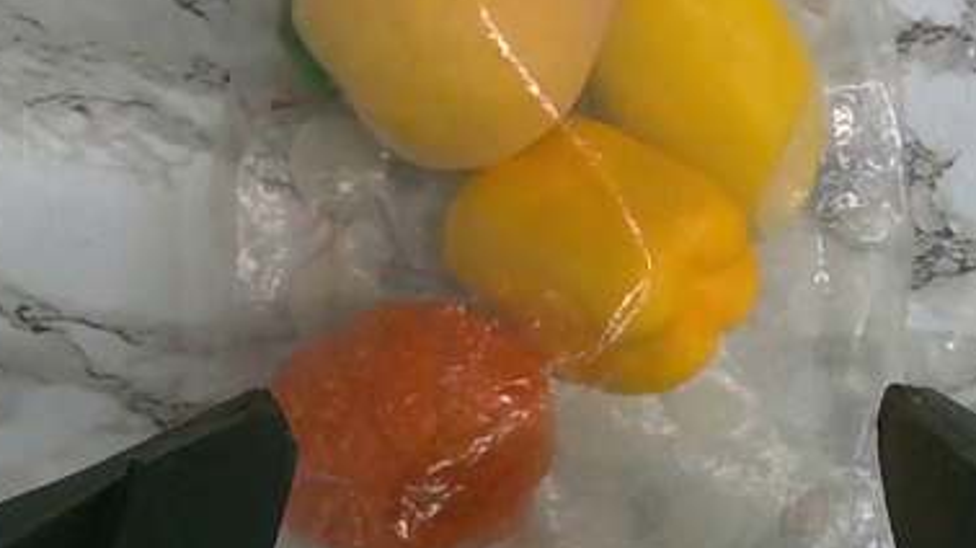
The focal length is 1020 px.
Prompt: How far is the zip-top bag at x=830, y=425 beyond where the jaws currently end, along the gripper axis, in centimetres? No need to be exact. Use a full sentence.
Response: The approach-axis offset between the TCP and the zip-top bag at x=830, y=425 is 13 centimetres.

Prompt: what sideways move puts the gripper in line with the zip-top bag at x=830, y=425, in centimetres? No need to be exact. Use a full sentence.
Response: Measured left/right from the fingertips, the zip-top bag at x=830, y=425 sits 9 centimetres right.

